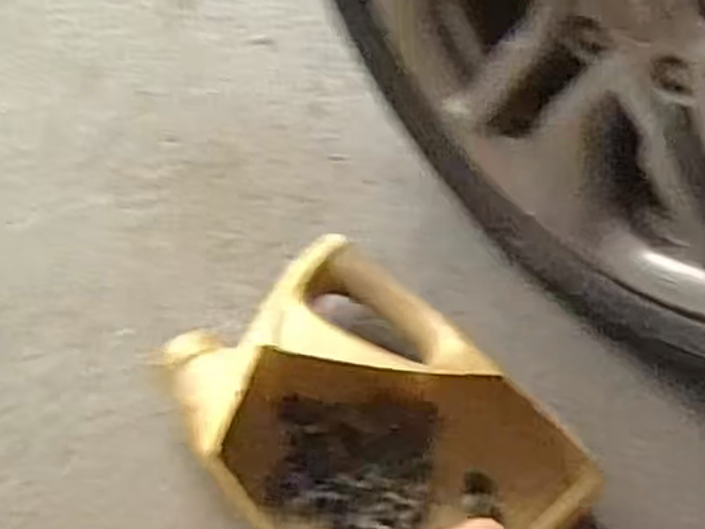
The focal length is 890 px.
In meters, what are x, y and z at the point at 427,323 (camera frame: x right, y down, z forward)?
(0.057, 0.046, 0.686)

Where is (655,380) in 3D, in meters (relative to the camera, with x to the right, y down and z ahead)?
(0.238, 0.092, 0.689)

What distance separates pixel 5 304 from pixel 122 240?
0.10 metres

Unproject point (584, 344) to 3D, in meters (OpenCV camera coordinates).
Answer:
(0.188, 0.066, 0.716)

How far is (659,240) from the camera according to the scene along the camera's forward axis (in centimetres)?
63.0

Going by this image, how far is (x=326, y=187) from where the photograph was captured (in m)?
0.83

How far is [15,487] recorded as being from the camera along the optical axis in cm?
70.8

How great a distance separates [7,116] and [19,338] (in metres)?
0.21

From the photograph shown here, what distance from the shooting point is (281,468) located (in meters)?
0.67

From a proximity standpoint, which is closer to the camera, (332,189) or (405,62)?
(405,62)

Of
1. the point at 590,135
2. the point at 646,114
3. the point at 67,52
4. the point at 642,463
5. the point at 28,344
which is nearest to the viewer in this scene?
the point at 646,114

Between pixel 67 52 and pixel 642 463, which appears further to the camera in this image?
pixel 67 52

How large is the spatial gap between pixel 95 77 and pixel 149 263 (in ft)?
0.70

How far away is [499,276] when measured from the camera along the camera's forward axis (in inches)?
29.70

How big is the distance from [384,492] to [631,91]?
0.35 metres

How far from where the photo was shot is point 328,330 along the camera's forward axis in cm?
67.2

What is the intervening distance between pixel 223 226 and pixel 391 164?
0.538 feet

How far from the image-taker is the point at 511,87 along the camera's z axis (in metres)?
0.65

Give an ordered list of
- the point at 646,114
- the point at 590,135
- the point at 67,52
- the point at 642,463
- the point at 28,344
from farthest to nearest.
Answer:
the point at 67,52, the point at 28,344, the point at 642,463, the point at 590,135, the point at 646,114

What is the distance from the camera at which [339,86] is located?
0.89 metres

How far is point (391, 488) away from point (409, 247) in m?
0.22

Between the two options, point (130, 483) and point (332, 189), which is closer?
point (130, 483)

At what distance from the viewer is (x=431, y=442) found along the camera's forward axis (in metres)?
0.69
